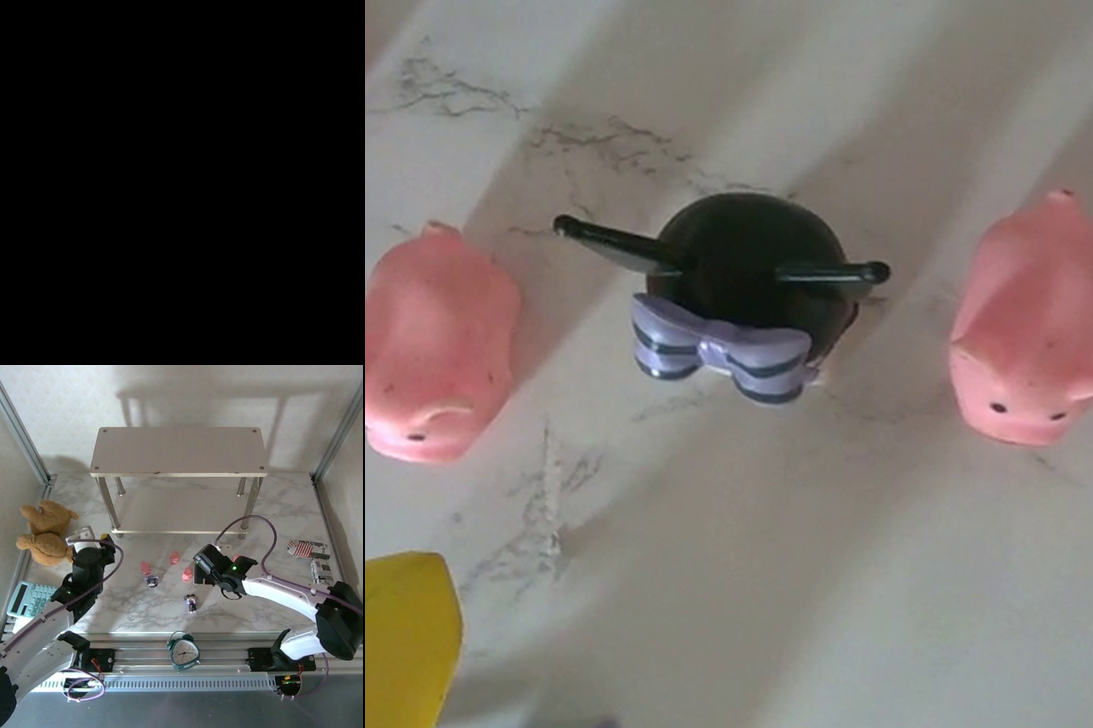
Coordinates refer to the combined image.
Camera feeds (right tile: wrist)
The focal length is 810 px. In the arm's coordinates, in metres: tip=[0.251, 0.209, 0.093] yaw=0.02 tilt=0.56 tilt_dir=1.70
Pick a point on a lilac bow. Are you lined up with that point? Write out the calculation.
Lilac bow: at (768, 351)
Where the gripper would land: (874, 504)
Error right in the image ≈ -0.014 m
Error up in the image ≈ 0.029 m
Image right, in the arm's axes = (cos(yaw), sin(yaw)) = (cos(0.02), sin(0.02)) = (1.000, 0.020)
Image up, in the arm's axes = (-sin(yaw), cos(yaw)) = (-0.020, 1.000)
Move = error right * image right + error up * image up = -0.014 * (1.000, 0.020) + 0.029 * (-0.020, 1.000) = (-0.015, 0.029) m
Target = tip + move = (0.251, 0.209) + (-0.015, 0.029) = (0.236, 0.238) m
Length of the move = sqrt((-0.015)^2 + 0.029^2) = 0.033 m
Lined up (within 0.02 m)? 0.033 >= 0.02, so no
